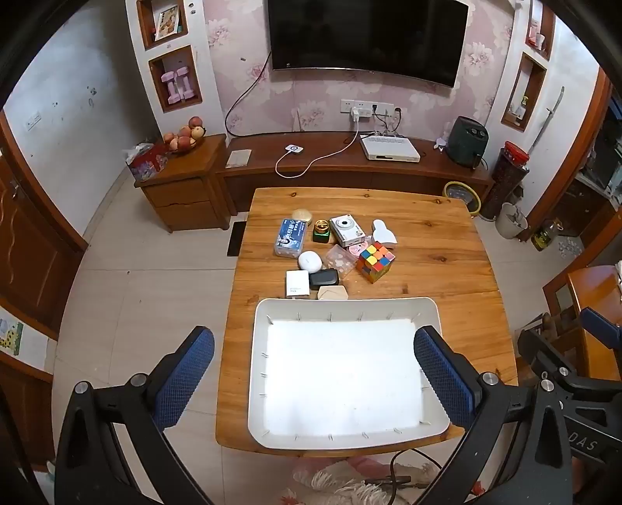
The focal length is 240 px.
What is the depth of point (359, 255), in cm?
46.5
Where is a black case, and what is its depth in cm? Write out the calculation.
Location: (324, 278)
Opposite edges: (309, 282), (338, 275)
Apparent size = sqrt((338 - 309)^2 + (282 - 275)^2) = 30 px
Real size: about 5.9 cm
Distance = focal length * real size / apparent size = 240 * 5.9 / 30 = 47.2 cm
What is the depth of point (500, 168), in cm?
112.3
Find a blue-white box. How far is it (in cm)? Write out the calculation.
Location: (289, 237)
Opposite edges: (286, 257), (294, 219)
Apparent size = sqrt((294 - 286)^2 + (257 - 219)^2) = 39 px
Real size: about 8.9 cm
Distance = focal length * real size / apparent size = 240 * 8.9 / 39 = 54.8 cm
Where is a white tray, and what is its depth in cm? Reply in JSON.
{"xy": [346, 305], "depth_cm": 39.1}
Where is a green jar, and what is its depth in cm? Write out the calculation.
Location: (321, 230)
Opposite edges: (321, 243), (322, 219)
Apparent size = sqrt((322 - 321)^2 + (243 - 219)^2) = 24 px
Real size: about 5.3 cm
Distance = focal length * real size / apparent size = 240 * 5.3 / 24 = 53.0 cm
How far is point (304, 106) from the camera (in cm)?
121.4
